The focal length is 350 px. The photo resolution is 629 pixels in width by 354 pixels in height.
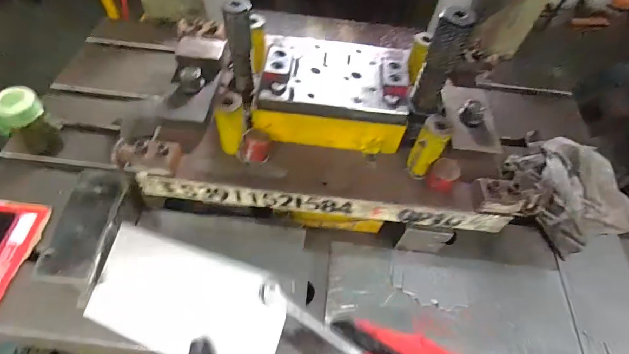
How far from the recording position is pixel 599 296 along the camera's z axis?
0.621 metres

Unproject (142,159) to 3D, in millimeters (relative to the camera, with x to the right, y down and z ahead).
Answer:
(-258, -26, 522)

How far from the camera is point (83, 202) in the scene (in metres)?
0.490

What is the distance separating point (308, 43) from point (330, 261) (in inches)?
14.80

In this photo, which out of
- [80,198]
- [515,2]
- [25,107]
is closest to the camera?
[80,198]

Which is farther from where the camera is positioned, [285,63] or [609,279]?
[609,279]

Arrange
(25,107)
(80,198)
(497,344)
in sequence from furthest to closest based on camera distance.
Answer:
(25,107)
(497,344)
(80,198)

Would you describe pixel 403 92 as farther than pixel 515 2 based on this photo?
No

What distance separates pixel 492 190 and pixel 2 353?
5.134 ft

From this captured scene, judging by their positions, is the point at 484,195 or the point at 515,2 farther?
the point at 515,2

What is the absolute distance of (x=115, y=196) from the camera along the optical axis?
1.669 feet

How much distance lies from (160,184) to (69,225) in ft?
0.432

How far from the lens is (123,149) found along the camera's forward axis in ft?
1.694

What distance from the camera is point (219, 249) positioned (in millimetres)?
656

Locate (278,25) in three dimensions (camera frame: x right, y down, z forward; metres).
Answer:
(-0.141, -0.585, 1.370)

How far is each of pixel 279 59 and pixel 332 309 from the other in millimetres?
409

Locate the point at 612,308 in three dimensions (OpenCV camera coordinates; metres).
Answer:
(0.505, 0.223, 0.607)

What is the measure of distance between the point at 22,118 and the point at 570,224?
102.4 cm

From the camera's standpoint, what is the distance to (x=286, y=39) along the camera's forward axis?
1.990ft

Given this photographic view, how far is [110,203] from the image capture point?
500mm

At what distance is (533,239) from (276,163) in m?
0.505

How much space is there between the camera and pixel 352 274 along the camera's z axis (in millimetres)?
603

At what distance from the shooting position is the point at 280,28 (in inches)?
54.19
